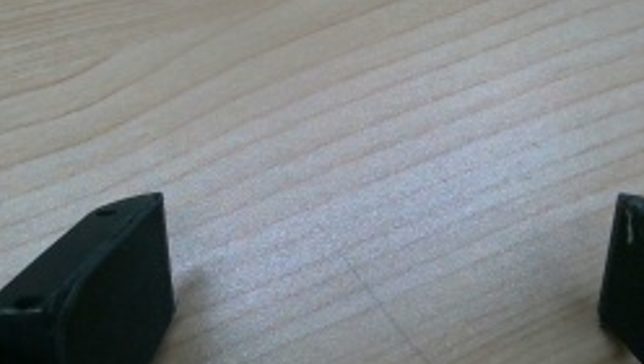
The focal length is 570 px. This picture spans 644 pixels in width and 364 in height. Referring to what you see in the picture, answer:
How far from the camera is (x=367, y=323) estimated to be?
11.3cm

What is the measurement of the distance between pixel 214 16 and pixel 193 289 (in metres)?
0.073

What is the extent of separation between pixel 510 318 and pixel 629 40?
0.268 ft

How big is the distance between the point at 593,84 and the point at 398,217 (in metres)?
0.061

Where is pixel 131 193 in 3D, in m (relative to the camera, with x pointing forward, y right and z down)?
(0.126, -0.042, 0.003)

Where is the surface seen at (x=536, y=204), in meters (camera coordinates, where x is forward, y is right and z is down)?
(0.124, 0.048, 0.005)

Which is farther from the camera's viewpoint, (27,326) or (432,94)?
(432,94)

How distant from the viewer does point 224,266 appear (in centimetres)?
11.8

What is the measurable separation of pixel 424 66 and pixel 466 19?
0.76 inches

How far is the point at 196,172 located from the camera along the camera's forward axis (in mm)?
128

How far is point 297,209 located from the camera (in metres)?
0.124

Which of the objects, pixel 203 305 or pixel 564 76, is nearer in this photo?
pixel 203 305

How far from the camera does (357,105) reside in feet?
0.446

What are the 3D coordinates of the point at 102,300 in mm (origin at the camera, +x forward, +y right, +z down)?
(72, -28, 15)

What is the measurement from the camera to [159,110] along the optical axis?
0.444 ft

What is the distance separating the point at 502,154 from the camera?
0.130 m

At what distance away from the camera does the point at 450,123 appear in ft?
0.437

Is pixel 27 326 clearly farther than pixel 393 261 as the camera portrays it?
No

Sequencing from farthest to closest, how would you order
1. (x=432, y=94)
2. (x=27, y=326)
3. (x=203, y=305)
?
(x=432, y=94) > (x=203, y=305) > (x=27, y=326)

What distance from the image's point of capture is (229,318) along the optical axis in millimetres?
113

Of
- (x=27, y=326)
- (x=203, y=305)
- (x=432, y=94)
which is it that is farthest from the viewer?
(x=432, y=94)

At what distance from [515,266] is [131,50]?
0.106 m
